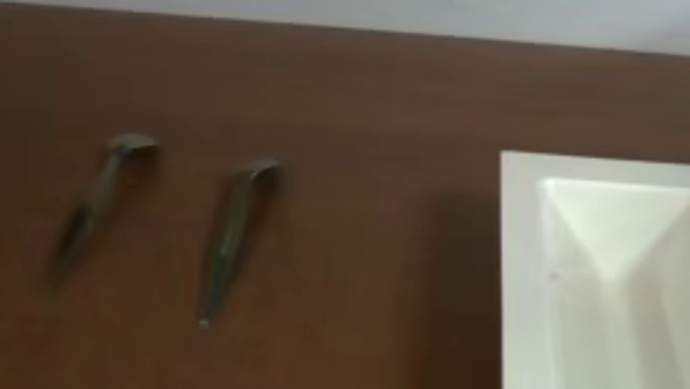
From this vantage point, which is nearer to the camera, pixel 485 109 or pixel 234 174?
pixel 234 174

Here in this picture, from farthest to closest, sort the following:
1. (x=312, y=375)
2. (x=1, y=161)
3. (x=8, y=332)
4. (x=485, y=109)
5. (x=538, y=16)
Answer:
(x=538, y=16) > (x=485, y=109) > (x=1, y=161) > (x=8, y=332) > (x=312, y=375)

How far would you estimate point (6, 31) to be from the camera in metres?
0.62

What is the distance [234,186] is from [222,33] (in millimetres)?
211

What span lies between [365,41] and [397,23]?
33mm

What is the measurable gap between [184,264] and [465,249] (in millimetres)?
132

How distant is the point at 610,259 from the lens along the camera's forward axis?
0.36 m

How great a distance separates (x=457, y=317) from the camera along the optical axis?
353 mm

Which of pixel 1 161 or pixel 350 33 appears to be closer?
pixel 1 161

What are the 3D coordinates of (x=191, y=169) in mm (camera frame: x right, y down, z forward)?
(-81, -14, 460)

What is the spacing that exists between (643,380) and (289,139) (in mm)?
254

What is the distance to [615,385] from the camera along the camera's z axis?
1.022ft

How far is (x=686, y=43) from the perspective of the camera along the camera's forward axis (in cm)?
58.0

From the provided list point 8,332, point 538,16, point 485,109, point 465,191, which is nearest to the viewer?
point 8,332

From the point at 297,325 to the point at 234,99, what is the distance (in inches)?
8.45

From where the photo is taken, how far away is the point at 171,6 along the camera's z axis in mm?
647

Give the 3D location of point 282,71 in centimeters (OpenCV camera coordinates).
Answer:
(-4.0, -8.3, 56.3)

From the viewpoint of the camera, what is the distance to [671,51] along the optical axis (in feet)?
1.92

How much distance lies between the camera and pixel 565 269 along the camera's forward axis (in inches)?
14.09

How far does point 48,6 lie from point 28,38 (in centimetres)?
6.8

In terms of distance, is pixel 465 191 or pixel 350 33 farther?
pixel 350 33

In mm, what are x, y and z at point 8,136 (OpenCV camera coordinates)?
(-190, -33, 495)

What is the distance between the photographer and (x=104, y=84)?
0.55 metres
